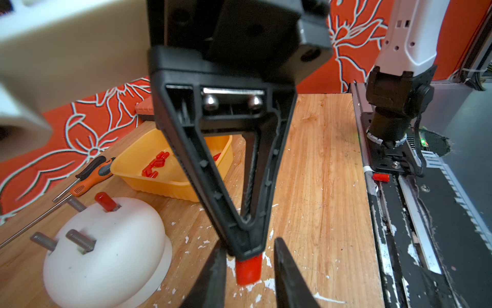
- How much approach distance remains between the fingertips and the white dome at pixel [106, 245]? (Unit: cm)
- around 5.5 centimeters
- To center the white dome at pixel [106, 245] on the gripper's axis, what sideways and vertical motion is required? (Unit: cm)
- 14.9 centimeters to the left; 7.6 centimeters down
